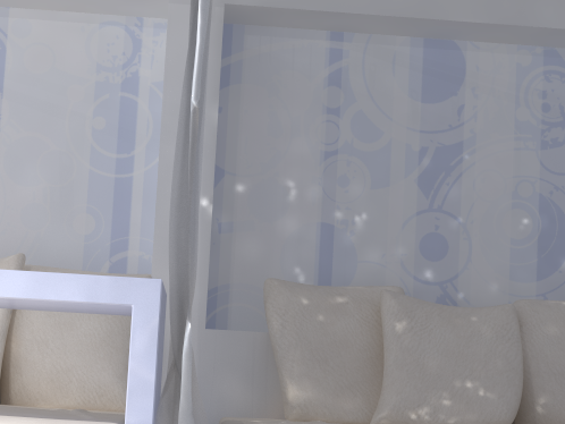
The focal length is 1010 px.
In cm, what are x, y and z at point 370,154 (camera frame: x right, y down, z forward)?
(33, -22, 388)

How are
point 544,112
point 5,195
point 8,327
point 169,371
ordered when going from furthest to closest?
point 544,112
point 5,195
point 8,327
point 169,371

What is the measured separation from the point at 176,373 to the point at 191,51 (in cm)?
56

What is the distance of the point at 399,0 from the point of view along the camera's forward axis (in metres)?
3.78

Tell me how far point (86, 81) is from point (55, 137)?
25 cm

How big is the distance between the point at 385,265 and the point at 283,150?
1.92 feet

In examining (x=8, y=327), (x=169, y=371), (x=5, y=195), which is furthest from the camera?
(x=5, y=195)

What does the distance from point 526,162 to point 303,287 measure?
105 cm

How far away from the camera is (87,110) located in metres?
3.81

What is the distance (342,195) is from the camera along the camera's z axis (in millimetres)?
3848

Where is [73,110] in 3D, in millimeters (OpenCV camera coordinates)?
(-789, -381, 3809)

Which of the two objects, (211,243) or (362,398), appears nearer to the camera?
(362,398)

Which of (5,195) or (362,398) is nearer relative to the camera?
(362,398)

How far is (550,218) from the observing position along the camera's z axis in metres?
3.91

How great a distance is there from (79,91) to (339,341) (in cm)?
137

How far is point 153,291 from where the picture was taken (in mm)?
2314

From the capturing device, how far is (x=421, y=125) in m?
3.92

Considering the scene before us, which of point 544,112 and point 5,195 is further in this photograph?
point 544,112

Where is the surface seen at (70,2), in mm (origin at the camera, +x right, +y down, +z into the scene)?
(-785, -772, 3779)

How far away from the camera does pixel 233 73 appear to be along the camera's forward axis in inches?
153

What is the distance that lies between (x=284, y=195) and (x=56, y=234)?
867 millimetres

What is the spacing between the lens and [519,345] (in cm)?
346

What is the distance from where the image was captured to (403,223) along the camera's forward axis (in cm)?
385
